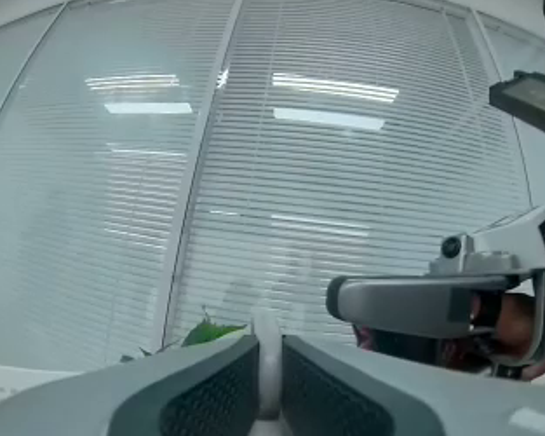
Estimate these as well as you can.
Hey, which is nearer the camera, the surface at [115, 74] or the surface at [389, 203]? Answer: The surface at [389, 203].
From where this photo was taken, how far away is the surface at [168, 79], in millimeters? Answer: About 805 millimeters.
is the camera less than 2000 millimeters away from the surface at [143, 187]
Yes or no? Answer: Yes.
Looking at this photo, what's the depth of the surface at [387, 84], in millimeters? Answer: About 775 millimeters.
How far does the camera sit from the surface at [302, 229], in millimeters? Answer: About 675 millimeters.
